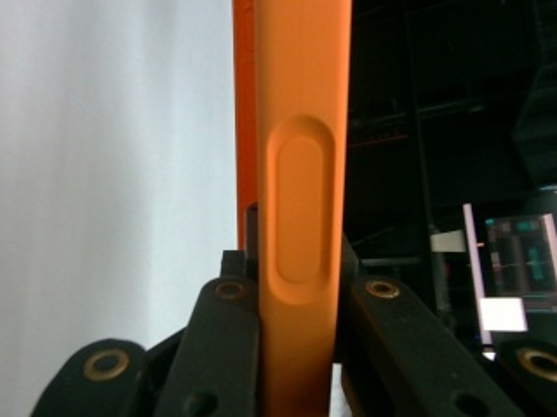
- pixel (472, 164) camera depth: 173.4 centimeters.
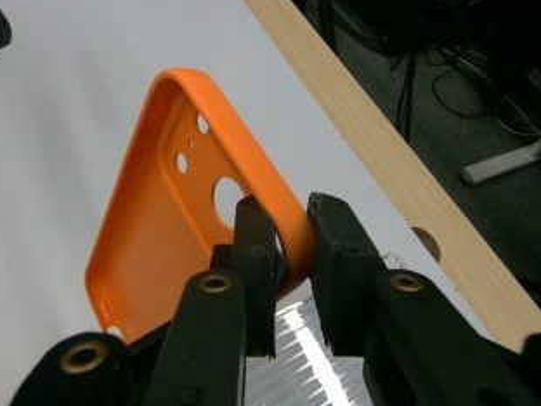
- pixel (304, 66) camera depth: 51.7 centimeters.
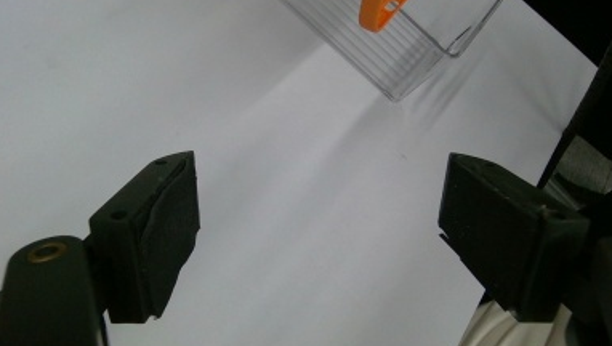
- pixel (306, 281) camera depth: 24.6 centimeters.
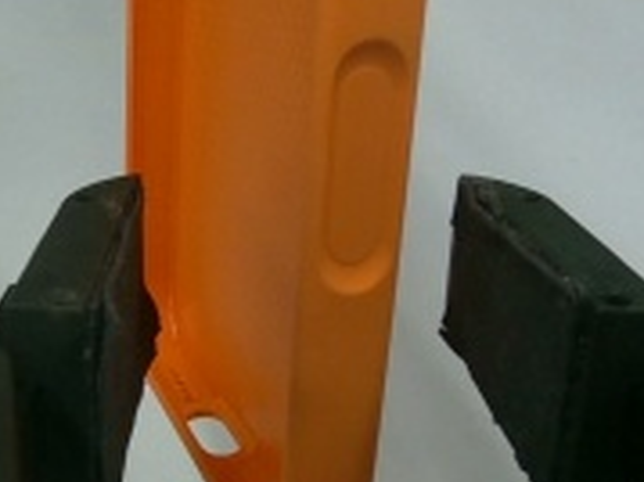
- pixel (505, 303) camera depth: 8.8 centimeters.
